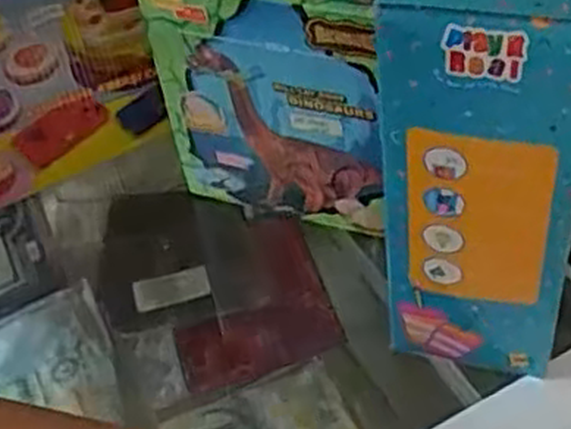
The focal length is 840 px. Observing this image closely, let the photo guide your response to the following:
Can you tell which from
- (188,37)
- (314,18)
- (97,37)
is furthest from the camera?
(97,37)

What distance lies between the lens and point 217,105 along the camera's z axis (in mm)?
466

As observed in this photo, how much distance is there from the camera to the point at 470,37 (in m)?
0.281

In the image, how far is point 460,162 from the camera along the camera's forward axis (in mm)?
326

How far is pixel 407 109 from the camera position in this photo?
0.315 m

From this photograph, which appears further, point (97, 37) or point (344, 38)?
point (97, 37)

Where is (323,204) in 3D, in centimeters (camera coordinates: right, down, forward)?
(2.3, -0.6, 49.1)

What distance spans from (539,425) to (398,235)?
0.412ft

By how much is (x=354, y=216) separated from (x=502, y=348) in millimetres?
120

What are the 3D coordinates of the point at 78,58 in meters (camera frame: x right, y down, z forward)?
(-0.119, -0.091, 0.494)

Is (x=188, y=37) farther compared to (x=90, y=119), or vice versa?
(x=90, y=119)

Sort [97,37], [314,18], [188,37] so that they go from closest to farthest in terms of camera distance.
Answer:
[314,18] < [188,37] < [97,37]

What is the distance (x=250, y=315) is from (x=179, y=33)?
348mm

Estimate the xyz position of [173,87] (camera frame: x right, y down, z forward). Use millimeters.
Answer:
(-61, -71, 468)

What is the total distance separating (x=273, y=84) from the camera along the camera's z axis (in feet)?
1.428

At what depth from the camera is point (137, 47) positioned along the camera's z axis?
1.671ft

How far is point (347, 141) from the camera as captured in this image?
448mm

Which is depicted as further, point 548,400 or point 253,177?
point 253,177

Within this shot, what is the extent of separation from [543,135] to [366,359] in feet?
1.870

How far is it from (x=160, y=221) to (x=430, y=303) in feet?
1.301

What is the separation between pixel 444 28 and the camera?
28.0 centimetres

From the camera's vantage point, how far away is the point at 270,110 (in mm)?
454

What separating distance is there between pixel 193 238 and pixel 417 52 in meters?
0.480
